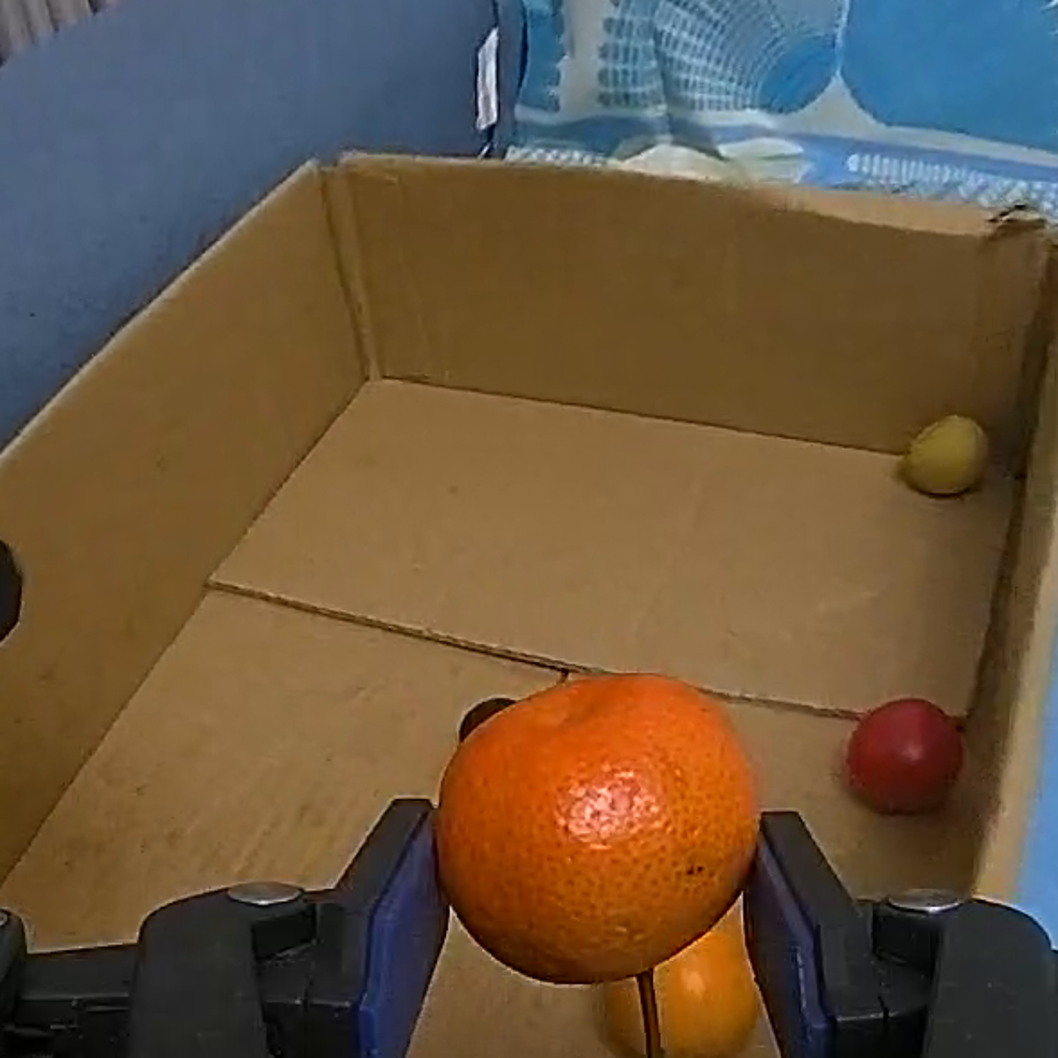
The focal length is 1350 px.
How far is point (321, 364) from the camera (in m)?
0.513
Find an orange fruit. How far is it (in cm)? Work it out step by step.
Location: (596, 817)
Edge pixels: (436, 847), (758, 811)
Apparent size = sqrt((758 - 436)**2 + (847 - 811)**2) = 324 px
Physical size ~ 3.2 cm
Depth = focal length * physical size / apparent size = 1350 * 3.2 / 324 = 13.3 cm
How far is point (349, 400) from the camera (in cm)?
53.5
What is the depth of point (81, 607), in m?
0.395
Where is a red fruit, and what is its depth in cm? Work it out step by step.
Location: (905, 753)
Edge pixels: (905, 699), (905, 812)
Apparent size = 812 - 699 = 113 px
Physical size ~ 3.1 cm
Depth = focal length * physical size / apparent size = 1350 * 3.1 / 113 = 37.0 cm
